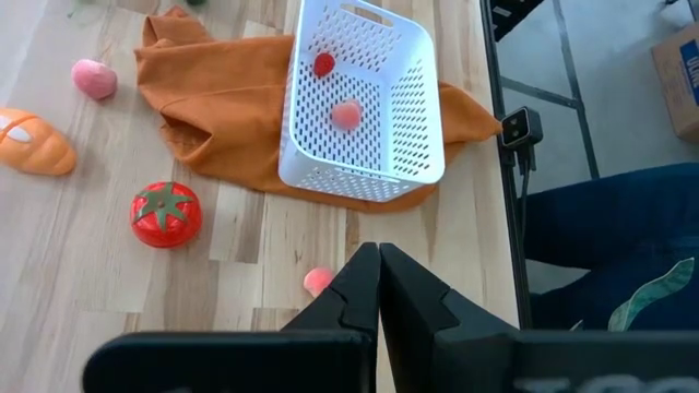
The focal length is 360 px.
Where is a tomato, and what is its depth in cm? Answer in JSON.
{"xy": [166, 209], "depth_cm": 27.6}
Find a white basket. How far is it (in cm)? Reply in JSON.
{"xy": [329, 151], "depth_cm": 39.0}
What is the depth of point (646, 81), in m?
2.587
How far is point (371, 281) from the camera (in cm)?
7.8
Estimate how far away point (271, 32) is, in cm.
42.0
